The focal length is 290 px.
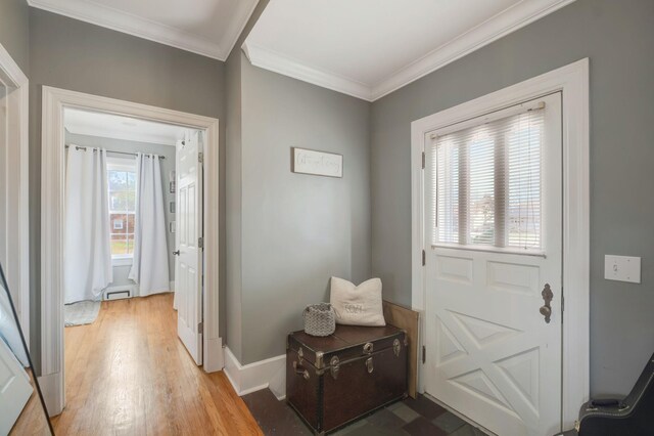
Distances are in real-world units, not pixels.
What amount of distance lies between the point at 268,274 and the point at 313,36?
169cm

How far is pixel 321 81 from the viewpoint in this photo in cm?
242

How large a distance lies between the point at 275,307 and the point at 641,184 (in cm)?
217

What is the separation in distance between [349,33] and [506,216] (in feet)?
5.00

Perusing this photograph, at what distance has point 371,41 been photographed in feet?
6.54

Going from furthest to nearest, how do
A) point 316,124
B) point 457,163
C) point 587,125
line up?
point 316,124
point 457,163
point 587,125

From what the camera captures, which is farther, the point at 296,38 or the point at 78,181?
the point at 78,181

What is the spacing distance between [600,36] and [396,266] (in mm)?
1793

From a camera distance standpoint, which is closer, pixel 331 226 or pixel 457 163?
pixel 457 163

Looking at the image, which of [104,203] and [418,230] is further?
[104,203]

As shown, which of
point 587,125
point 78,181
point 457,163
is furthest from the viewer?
point 78,181

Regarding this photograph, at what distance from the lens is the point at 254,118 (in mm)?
2143

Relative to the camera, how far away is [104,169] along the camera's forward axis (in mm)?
4484

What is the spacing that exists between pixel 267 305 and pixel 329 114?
64.9 inches

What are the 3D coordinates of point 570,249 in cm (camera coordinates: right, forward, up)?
(123, 147, -16)

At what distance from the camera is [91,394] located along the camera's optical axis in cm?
208

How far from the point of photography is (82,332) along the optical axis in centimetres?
323

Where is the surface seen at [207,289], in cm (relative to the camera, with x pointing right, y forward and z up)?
(-97, 236, -58)

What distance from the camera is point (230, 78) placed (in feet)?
7.56

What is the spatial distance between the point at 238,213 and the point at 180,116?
88cm

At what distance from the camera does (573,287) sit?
4.78 feet

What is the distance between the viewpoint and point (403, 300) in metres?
2.36

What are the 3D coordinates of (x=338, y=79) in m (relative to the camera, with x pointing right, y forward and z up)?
(0.10, 2.47, 1.18)
